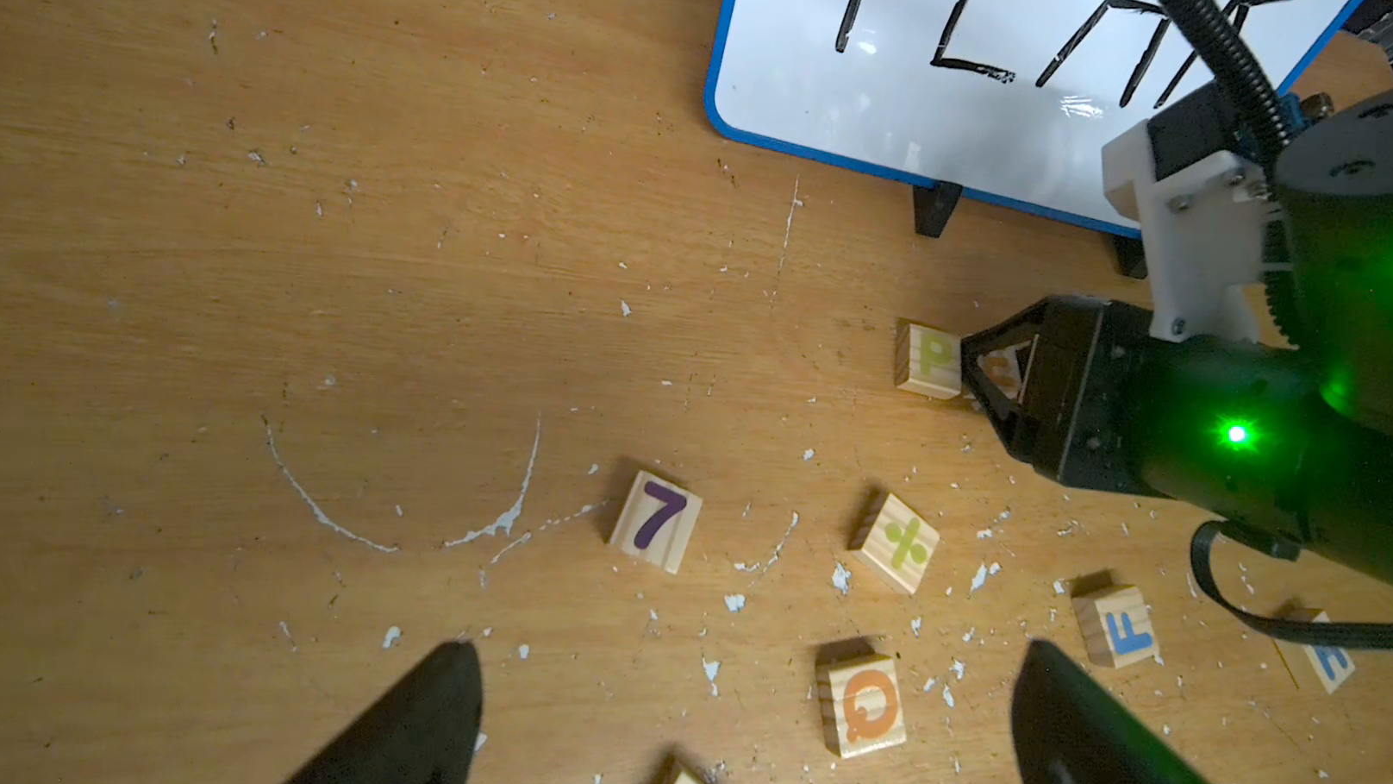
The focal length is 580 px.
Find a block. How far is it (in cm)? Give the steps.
Location: (659, 511)
Edge pixels: (624, 507), (689, 535)
Span in the image = √((689 − 624)² + (535 − 507)²) = 71 px
Actual span ≈ 2.9 cm
Distance = focal length × actual span ÷ span in the image = 580 × 2.9 ÷ 71 = 23.7 cm
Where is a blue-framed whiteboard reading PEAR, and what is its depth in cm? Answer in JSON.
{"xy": [946, 37], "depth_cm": 28.0}
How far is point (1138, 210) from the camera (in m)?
0.23
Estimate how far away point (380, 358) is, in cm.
23.5
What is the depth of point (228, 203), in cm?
23.8
